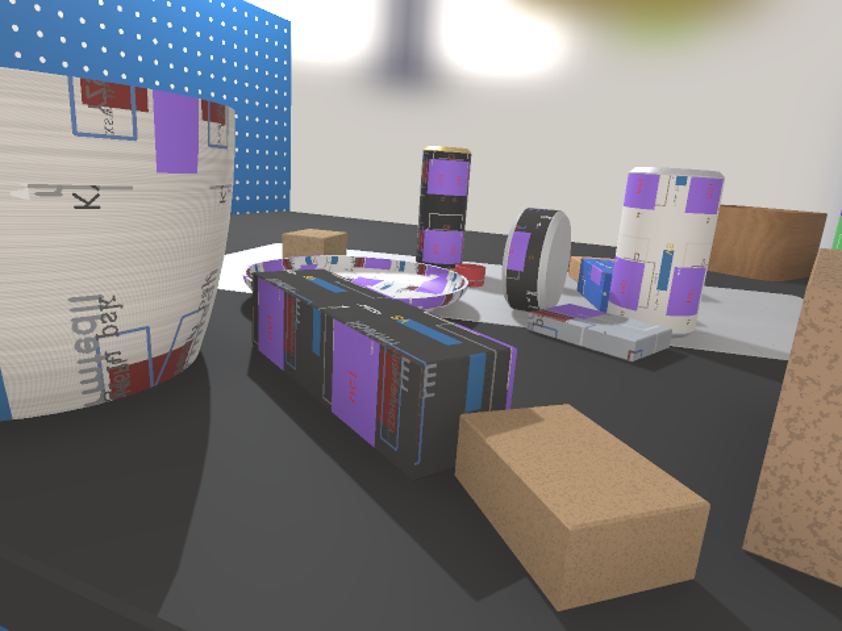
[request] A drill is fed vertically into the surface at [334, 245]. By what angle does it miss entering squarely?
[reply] ~90 degrees
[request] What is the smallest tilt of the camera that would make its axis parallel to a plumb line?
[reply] ~75 degrees
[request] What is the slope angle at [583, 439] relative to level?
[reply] ~0 degrees
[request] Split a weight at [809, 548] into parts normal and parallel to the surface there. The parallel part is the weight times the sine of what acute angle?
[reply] ~90 degrees
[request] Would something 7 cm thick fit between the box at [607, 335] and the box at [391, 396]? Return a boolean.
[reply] true
